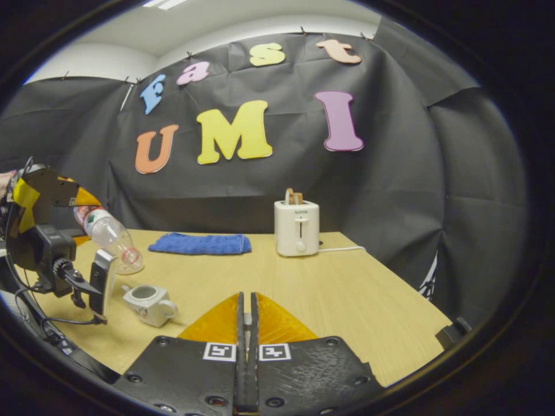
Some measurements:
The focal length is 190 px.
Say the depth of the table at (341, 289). around 31.7 cm
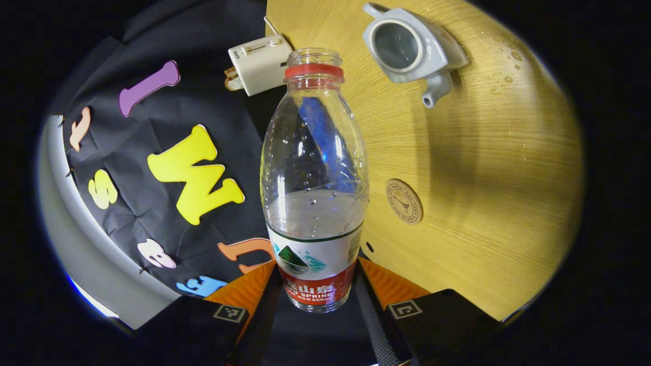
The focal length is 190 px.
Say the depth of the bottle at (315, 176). around 8.4 cm
